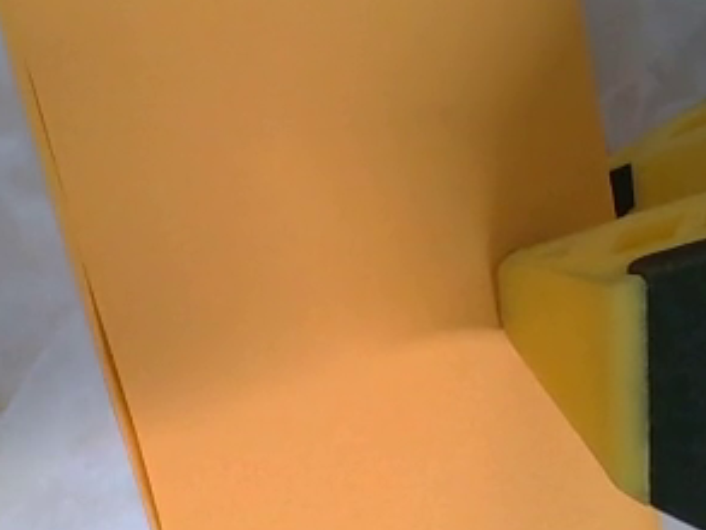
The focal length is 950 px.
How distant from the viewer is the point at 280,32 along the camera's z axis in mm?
148

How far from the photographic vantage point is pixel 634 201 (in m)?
0.179

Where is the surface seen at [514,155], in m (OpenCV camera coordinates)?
(0.028, -0.019, 0.175)

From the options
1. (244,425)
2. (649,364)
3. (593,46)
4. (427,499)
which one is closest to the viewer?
(649,364)

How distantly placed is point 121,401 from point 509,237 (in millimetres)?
77

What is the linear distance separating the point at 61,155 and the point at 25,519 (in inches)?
2.01

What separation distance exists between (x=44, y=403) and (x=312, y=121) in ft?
0.198

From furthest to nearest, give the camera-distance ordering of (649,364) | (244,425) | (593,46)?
(593,46), (244,425), (649,364)

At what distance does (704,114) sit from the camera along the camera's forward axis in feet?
0.593

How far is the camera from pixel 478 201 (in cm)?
17.0

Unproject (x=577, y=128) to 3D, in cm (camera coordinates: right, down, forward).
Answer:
(4.1, -2.5, 18.5)

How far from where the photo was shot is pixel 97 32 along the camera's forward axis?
131 mm

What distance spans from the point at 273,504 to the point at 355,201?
51 mm

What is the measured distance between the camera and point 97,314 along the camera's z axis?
133 millimetres

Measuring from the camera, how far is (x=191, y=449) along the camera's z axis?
14.2cm

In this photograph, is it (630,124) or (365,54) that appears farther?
(630,124)

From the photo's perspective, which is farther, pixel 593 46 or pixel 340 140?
pixel 593 46

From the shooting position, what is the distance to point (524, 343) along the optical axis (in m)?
0.158

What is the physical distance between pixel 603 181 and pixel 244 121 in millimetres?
77

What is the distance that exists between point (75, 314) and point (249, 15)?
0.172 ft

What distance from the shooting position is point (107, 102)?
5.21 inches

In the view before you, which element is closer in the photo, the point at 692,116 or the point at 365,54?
the point at 365,54

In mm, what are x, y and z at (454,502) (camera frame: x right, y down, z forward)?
(18, 43, 171)
